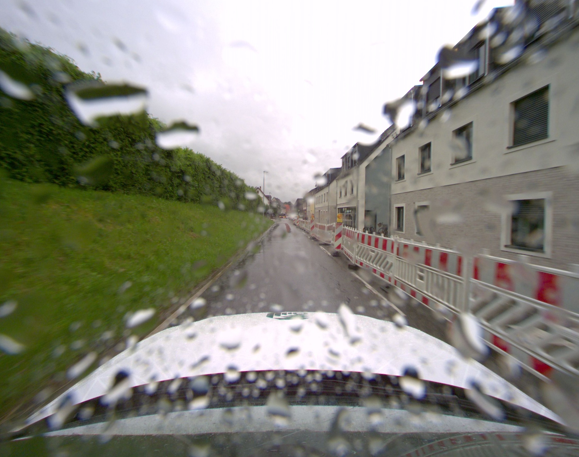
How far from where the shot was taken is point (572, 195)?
19.4ft

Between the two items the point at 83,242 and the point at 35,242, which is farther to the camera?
the point at 83,242

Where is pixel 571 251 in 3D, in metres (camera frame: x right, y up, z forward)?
(6.43, -0.51, 5.96)

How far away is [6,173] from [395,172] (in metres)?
16.0

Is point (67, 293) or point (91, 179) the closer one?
point (67, 293)

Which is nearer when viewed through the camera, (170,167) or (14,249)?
(14,249)

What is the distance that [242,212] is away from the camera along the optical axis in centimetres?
3031

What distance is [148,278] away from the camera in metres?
4.49

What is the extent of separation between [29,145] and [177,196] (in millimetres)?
8973

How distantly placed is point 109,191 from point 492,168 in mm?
12783

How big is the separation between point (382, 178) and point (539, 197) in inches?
654

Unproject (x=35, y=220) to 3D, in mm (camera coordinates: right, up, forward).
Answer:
(-4181, 126, 4035)

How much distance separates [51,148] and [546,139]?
1265 centimetres

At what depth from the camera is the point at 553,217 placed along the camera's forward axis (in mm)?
6320

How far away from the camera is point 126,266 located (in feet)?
15.3

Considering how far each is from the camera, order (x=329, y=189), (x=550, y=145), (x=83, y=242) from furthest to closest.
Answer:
(x=329, y=189) > (x=550, y=145) > (x=83, y=242)

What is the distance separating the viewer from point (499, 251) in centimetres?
792

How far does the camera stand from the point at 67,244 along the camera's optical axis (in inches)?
165

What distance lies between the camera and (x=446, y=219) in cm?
1038

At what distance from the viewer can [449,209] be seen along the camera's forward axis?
10.2m

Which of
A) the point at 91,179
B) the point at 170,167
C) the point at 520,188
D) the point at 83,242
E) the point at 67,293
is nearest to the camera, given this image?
the point at 67,293

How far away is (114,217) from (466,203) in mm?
11141

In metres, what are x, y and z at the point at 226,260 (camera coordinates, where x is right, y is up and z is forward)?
(-2.10, -1.03, 8.36)
